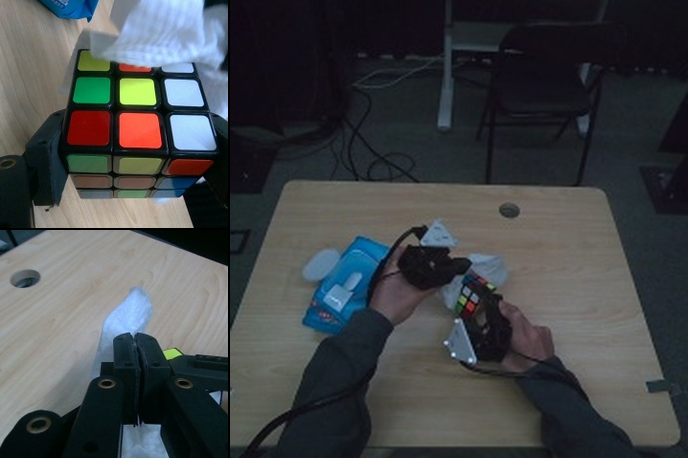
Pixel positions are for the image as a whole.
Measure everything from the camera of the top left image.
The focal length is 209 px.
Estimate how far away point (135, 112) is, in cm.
7.1
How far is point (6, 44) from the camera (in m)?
0.156
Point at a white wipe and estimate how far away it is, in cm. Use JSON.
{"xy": [176, 32], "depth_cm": 8.9}
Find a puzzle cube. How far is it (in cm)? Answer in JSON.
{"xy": [139, 129], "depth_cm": 6.7}
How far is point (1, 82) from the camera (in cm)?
14.3
